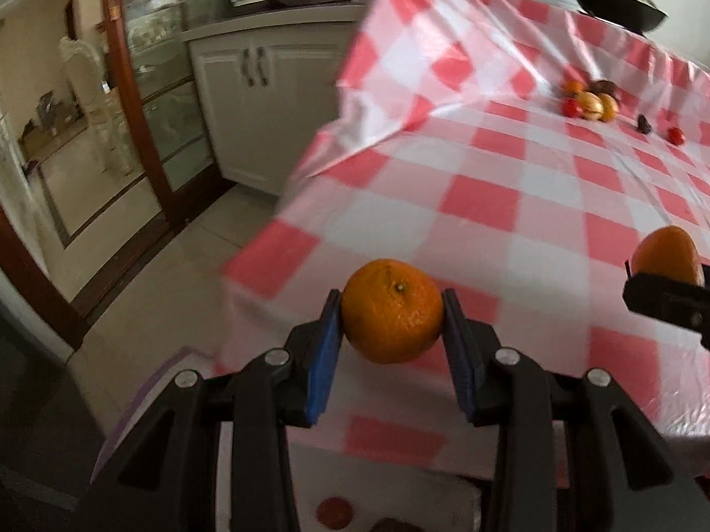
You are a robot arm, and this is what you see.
1. Would carrying the orange @ (x=393, y=312) to the checked cloth @ (x=497, y=193) move it farther from the camera or closer to the camera?
[1] farther [2] closer
1
2. To get to the orange @ (x=393, y=312), does the checked cloth @ (x=497, y=193) need to travel up or down in the frame?
[1] up [2] down
2
3. Would the orange @ (x=393, y=312) be too wide for fingers opened to 7 cm?
[1] No [2] Yes
1
